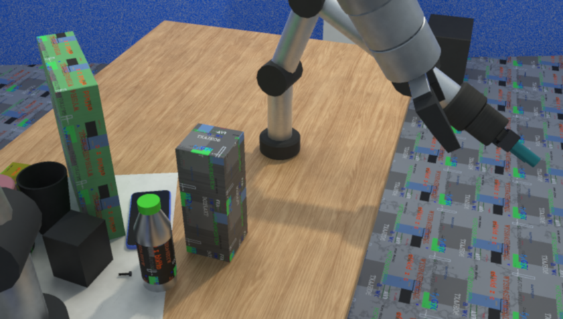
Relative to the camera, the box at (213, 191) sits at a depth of 86.4 cm.
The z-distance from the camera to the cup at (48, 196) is 92.9 cm.
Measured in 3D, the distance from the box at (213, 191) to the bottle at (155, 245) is 10.9 cm.
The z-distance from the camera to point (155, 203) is 81.6 cm.
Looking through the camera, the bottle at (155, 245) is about 83.3 cm away.
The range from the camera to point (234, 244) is 93.5 cm.
